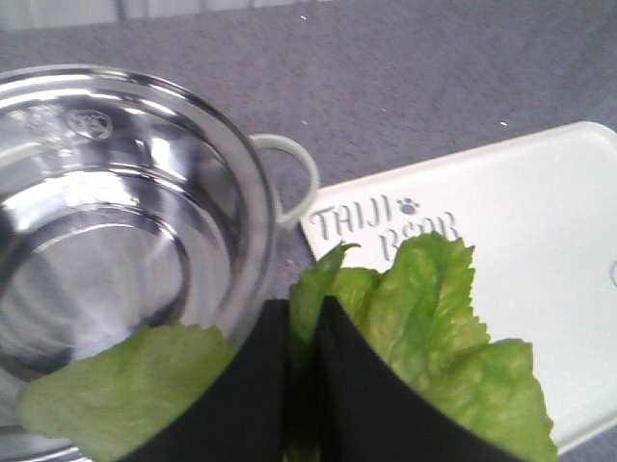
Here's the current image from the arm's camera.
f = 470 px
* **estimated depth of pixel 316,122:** 50.4 cm
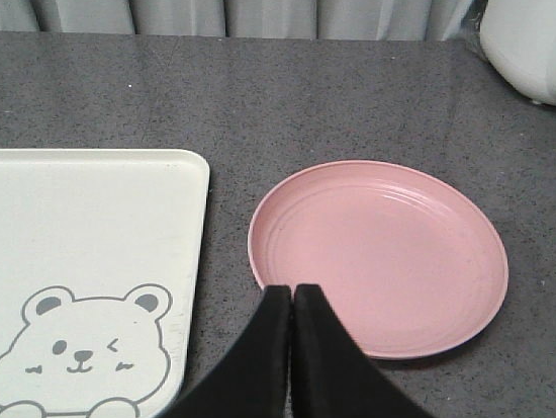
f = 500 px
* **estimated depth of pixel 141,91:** 59.7 cm
